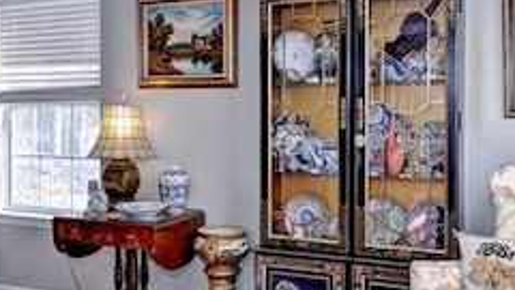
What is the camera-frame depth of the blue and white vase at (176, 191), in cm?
392.0
